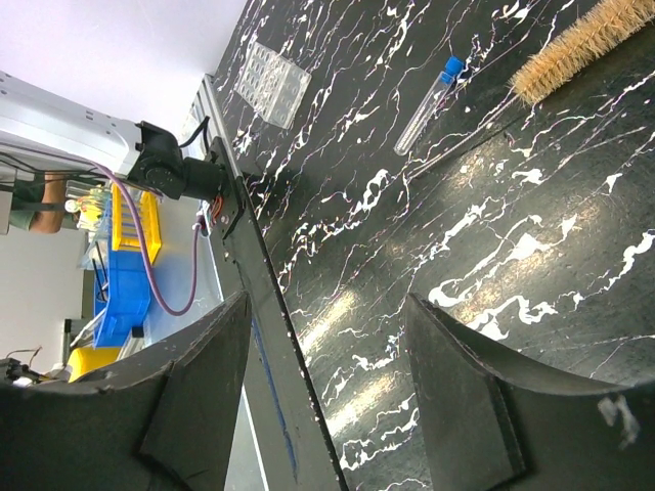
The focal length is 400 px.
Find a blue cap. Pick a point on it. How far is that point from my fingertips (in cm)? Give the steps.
Where the fingertips would meet: pixel (326, 302), depth ≈ 14.9 cm
Blue cap: pixel (453, 69), depth ≈ 31.9 cm
Ahead = object depth − fingertip depth = 31.9 − 14.9 = 17.0 cm
Right of the fingertips ≈ 10.0 cm
Down from the fingertips ≈ -16.4 cm
Straight-line distance = √(ahead² + right² + down²) = √(17.0² + 10.0² + (-16.4)²) = 25.7 cm
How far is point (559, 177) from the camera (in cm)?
25.4
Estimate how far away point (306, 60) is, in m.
0.52
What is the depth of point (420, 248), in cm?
33.3
